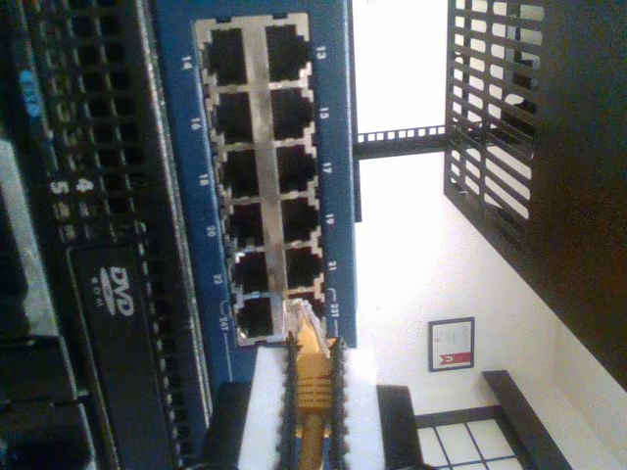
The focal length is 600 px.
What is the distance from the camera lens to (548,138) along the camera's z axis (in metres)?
0.370

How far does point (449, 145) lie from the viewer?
581mm

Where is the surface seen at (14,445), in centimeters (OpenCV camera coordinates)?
(-8.2, 5.7, 16.0)

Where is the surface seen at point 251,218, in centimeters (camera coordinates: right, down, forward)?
(-1.8, -0.4, 15.8)

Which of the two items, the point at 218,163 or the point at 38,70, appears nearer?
the point at 38,70

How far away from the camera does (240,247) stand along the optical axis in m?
0.159

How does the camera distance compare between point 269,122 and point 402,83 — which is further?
point 402,83

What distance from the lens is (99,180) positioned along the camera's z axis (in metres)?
0.136

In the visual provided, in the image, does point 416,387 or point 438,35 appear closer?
point 438,35

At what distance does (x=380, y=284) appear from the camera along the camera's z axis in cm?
320.1

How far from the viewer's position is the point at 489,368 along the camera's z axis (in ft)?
11.841

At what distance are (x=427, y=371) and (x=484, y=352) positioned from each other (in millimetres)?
355

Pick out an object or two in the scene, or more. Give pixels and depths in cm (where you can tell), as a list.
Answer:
- DVD drive (118, 294): 14.7 cm
- yellow-orange cable (312, 392)

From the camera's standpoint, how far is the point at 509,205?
44.7cm

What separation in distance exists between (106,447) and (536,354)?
3.764 m

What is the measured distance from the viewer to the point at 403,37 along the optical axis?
8.685 ft

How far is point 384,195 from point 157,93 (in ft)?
9.398

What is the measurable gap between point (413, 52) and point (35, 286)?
2.703 meters
